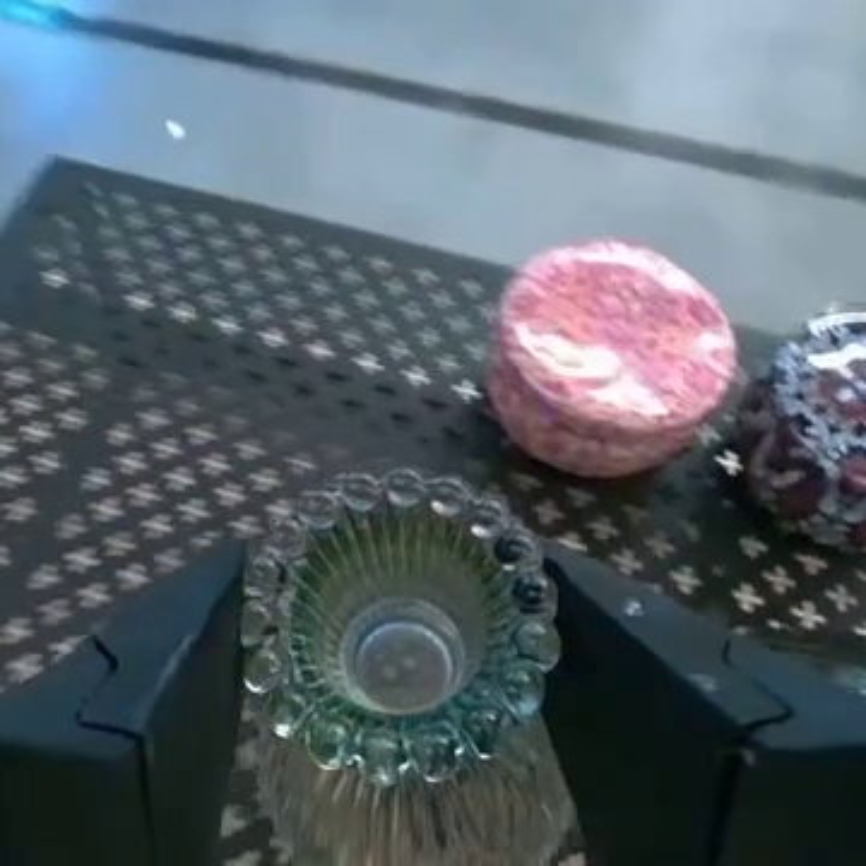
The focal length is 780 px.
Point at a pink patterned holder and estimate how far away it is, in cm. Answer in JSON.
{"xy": [614, 340], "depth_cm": 20.4}
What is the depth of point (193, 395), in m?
0.25
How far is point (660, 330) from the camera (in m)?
0.21
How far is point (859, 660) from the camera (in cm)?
20.0
